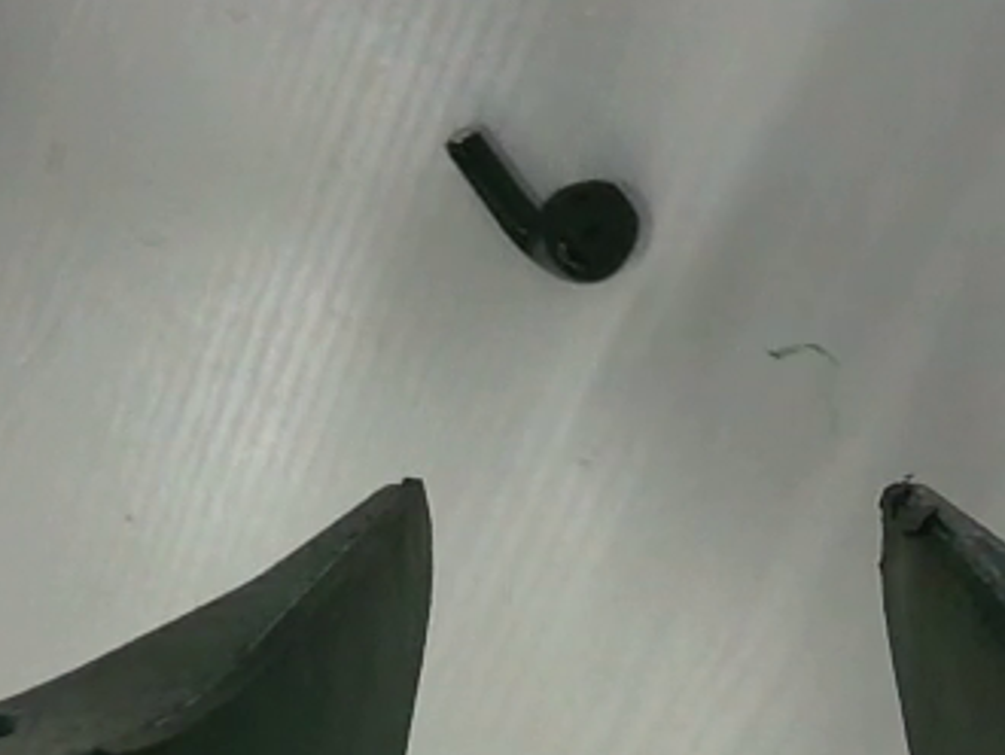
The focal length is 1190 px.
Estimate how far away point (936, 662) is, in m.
0.119
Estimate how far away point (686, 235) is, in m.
0.187
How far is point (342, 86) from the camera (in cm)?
18.5
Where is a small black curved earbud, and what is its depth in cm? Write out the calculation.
Position in the image: (580, 232)
Edges: (466, 181), (633, 249)
Size in pixels = sqrt((633 - 466)**2 + (249 - 181)**2) = 180 px
Real size ~ 2.8 cm
Distance = focal length * real size / size in pixels = 1190 * 2.8 / 180 = 18.5 cm
